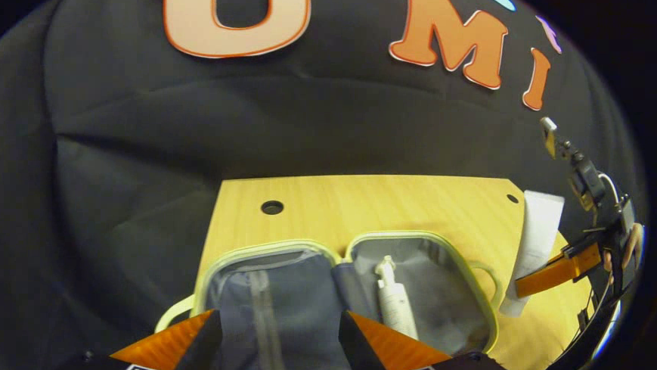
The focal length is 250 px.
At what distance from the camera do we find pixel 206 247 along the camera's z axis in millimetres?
439

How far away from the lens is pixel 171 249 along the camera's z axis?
24.23 inches

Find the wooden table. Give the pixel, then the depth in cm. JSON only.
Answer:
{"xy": [373, 200], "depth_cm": 65.5}

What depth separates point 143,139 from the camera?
0.464 m

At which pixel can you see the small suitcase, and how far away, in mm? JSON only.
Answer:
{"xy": [282, 247], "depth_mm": 389}

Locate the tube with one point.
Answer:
[537, 234]

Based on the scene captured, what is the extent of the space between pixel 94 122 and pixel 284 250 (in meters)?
0.584

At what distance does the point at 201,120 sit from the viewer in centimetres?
48.9

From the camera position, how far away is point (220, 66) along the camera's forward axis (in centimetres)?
41.3

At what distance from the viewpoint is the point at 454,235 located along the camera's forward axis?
0.579 m

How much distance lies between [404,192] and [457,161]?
0.243 m

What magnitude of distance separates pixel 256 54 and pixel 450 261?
588mm

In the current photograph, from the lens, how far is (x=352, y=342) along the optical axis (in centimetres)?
11.0

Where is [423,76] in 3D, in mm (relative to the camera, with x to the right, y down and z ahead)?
(236, -297, 498)

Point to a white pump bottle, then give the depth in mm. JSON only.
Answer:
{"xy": [395, 307], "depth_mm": 321}

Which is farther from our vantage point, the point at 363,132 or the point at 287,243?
the point at 363,132

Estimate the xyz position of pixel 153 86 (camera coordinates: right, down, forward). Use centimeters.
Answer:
(-35.7, -26.8, 38.9)

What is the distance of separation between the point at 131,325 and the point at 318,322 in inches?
31.03

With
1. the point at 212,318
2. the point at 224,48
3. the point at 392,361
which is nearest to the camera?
the point at 392,361

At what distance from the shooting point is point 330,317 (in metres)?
0.307

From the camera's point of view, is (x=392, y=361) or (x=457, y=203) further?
(x=457, y=203)
